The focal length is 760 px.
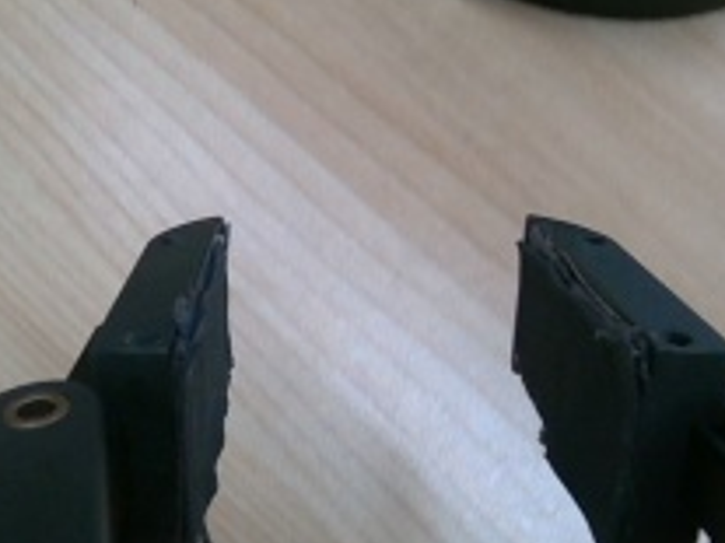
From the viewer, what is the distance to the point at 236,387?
0.548 ft

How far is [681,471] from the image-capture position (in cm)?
8.0

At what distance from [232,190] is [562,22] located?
0.341 ft

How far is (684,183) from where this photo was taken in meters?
0.194

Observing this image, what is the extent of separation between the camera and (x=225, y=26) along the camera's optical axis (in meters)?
0.206

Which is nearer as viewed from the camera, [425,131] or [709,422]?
[709,422]

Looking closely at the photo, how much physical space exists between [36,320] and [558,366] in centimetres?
12.4

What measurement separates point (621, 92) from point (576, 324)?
0.135 m

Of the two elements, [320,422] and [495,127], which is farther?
[495,127]

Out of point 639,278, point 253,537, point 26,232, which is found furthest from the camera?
point 26,232

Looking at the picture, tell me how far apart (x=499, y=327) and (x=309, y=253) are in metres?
0.047

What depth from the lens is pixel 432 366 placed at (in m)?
0.172

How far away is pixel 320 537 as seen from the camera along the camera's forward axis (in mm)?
156

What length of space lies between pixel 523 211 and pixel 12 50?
0.143 metres

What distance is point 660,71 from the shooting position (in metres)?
0.207

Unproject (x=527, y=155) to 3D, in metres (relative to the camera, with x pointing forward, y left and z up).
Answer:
(0.195, -0.041, 0.029)

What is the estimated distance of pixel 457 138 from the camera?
196mm

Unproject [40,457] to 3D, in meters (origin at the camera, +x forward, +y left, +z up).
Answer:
(0.063, 0.027, -0.016)

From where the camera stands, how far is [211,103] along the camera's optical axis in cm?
19.5

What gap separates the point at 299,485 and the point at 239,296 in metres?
0.044

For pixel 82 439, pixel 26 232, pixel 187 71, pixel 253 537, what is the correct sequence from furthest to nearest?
1. pixel 187 71
2. pixel 26 232
3. pixel 253 537
4. pixel 82 439

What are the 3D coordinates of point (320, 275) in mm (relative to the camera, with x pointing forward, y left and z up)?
(179, 10, -1)
